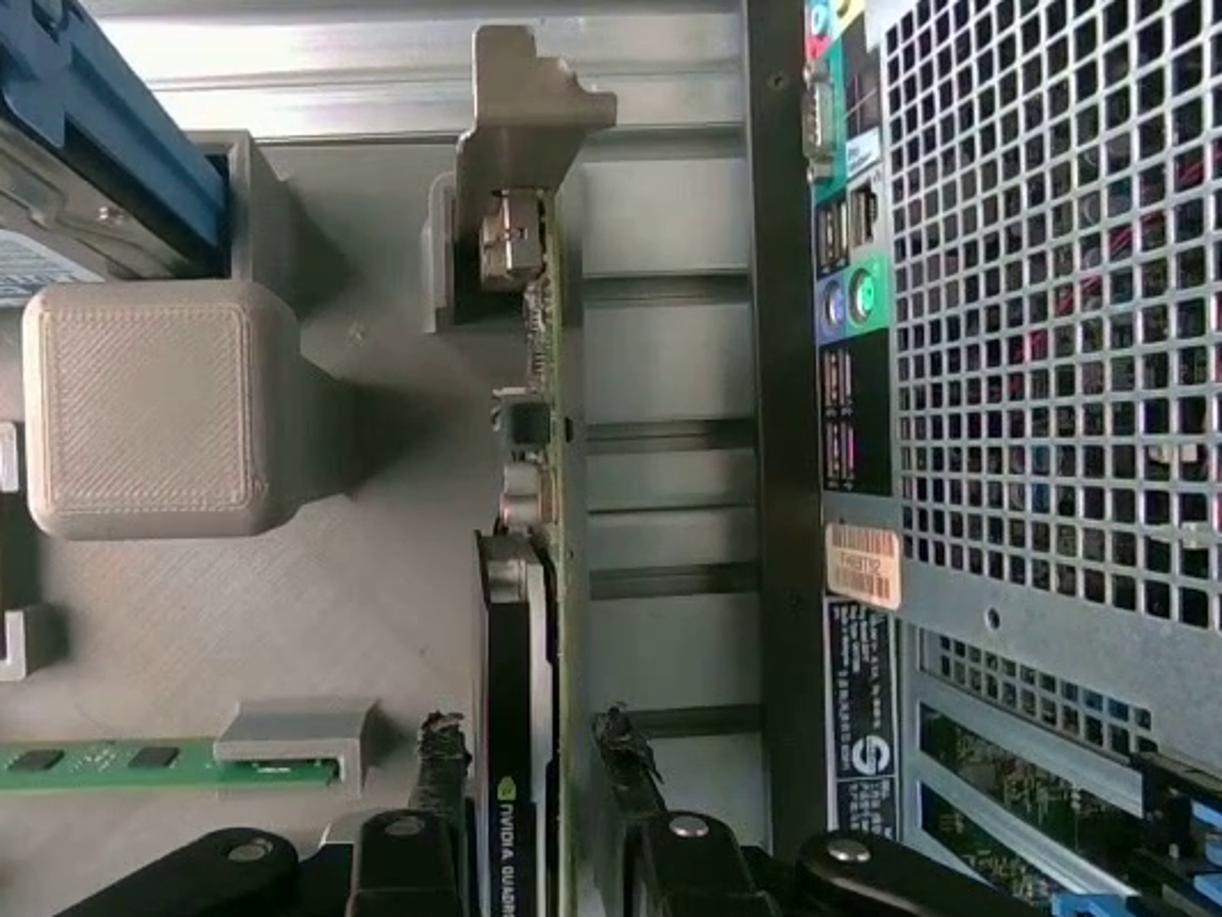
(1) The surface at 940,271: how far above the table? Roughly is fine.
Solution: 8 cm.
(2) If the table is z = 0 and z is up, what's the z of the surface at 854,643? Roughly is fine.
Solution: 2 cm.
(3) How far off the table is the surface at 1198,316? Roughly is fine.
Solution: 14 cm.
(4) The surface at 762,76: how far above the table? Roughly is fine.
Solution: 2 cm.
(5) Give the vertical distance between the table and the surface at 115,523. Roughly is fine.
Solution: 14 cm.
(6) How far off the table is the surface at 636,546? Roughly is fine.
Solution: 0 cm.
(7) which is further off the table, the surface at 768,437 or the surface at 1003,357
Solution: The surface at 1003,357.
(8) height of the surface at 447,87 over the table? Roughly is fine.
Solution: 0 cm.
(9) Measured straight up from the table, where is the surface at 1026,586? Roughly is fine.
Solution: 10 cm.
